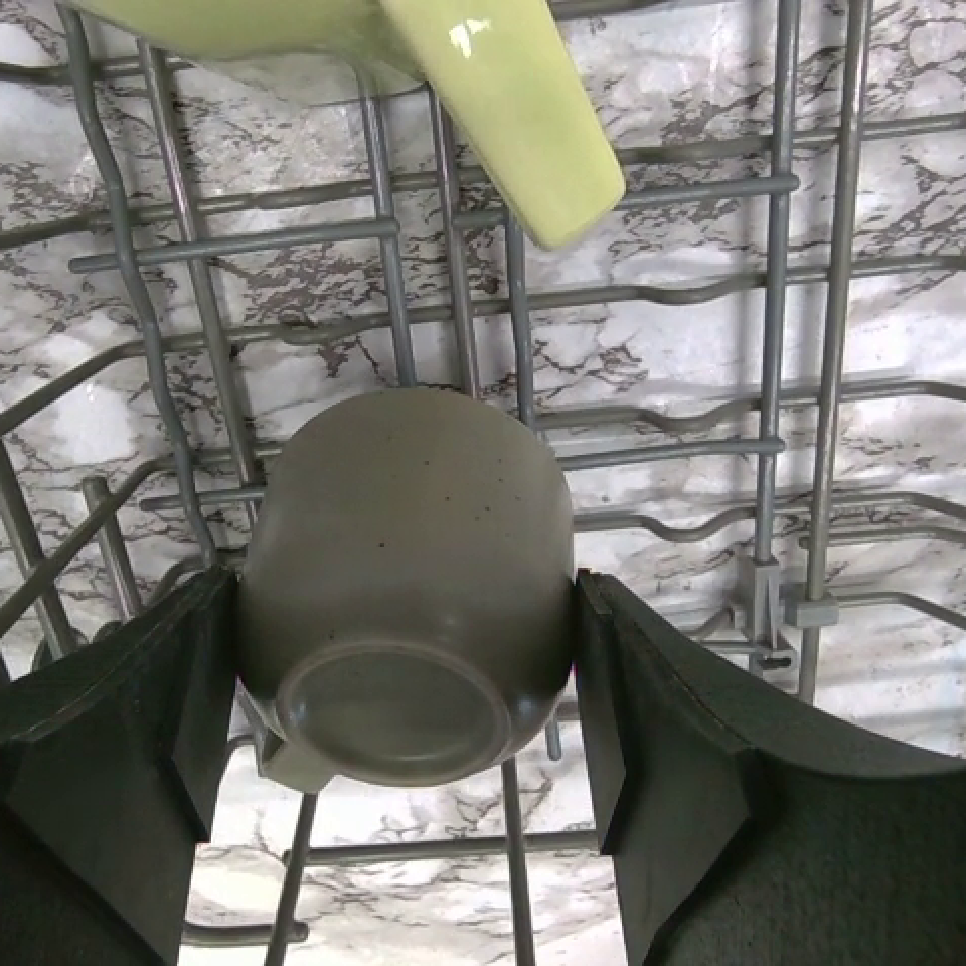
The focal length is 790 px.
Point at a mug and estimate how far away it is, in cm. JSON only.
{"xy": [407, 598], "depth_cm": 11.7}
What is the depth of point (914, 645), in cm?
22.3
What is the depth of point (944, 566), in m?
0.212
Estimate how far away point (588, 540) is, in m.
0.209
